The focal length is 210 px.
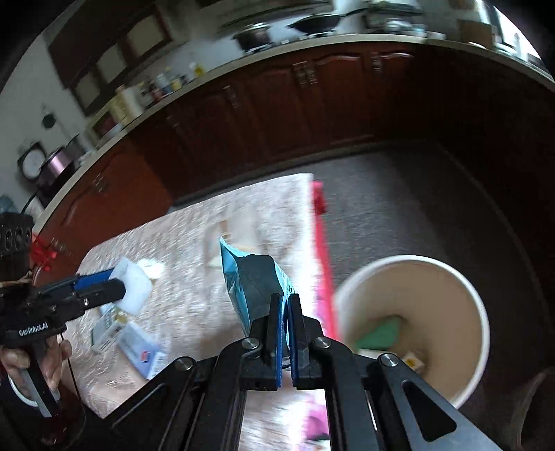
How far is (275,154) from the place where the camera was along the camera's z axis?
1303mm

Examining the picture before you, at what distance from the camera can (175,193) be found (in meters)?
1.502

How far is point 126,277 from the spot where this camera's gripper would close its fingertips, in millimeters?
136

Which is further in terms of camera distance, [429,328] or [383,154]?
[383,154]

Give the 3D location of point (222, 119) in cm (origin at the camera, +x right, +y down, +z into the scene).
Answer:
(-33.7, -76.5, 108.8)

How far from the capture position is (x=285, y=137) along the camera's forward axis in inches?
47.67

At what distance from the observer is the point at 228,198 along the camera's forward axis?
41.2 cm

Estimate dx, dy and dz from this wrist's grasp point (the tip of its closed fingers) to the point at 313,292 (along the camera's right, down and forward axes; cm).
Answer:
(3.8, 1.4, 9.8)

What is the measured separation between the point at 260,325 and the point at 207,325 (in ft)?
0.606

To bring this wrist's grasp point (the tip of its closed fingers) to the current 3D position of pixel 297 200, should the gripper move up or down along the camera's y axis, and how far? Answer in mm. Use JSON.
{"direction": "up", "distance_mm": 110}

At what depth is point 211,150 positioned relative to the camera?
4.104ft

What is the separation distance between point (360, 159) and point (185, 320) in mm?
1385

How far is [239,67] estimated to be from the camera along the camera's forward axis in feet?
2.756

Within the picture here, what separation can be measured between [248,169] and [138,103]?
1.105m

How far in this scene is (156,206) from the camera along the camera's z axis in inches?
53.17

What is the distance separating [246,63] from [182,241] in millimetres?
1065

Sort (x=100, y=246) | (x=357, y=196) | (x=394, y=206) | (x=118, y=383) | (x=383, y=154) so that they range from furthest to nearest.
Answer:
(x=383, y=154) → (x=357, y=196) → (x=394, y=206) → (x=100, y=246) → (x=118, y=383)

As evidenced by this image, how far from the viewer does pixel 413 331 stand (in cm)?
40.6

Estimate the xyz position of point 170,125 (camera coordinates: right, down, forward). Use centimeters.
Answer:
(-68.5, -77.1, 107.3)

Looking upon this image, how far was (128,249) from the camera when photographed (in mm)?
449

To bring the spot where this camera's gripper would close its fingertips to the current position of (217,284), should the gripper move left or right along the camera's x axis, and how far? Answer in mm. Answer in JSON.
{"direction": "left", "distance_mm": 85}

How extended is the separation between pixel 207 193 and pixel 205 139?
42.9 centimetres

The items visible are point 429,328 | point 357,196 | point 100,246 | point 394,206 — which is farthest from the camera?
point 357,196

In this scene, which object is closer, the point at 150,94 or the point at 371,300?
the point at 371,300

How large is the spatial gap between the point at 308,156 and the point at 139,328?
134.0 cm

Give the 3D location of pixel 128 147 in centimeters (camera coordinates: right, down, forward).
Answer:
(-102.5, -67.9, 107.6)
